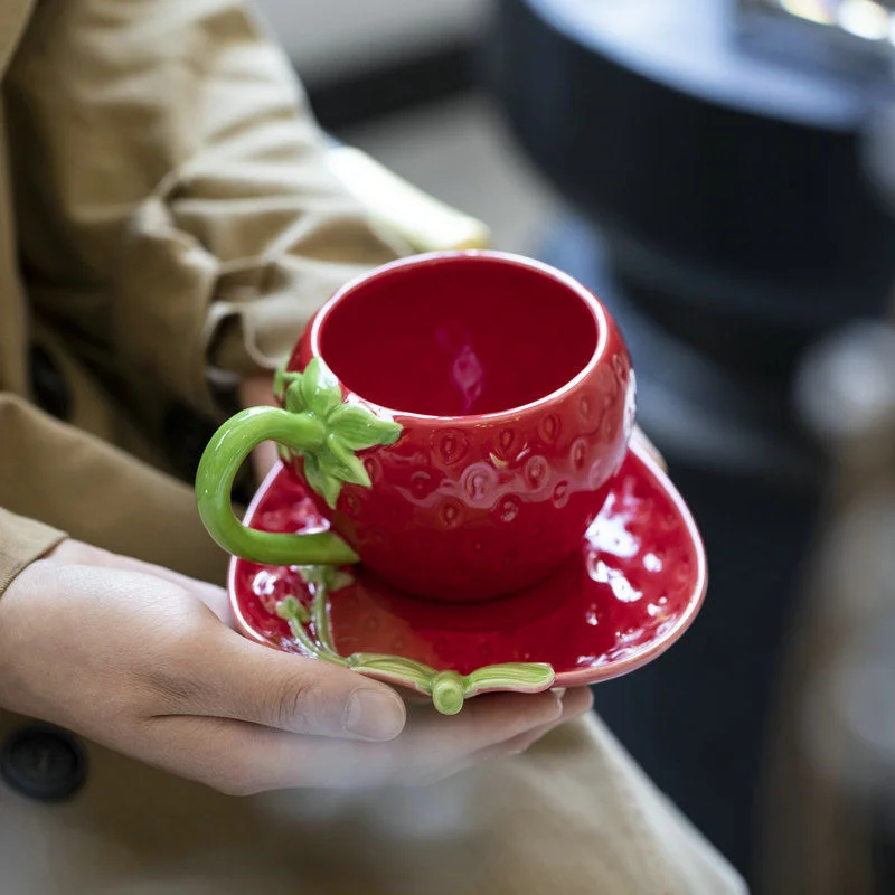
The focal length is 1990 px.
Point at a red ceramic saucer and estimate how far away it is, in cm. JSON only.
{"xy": [525, 627], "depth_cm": 61.1}
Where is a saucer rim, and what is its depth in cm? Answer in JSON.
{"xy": [563, 675], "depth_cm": 57.5}
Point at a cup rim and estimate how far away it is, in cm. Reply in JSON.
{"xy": [472, 255], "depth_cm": 63.8}
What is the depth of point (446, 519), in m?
0.584
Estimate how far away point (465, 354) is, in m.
0.661
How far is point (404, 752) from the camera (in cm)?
59.7
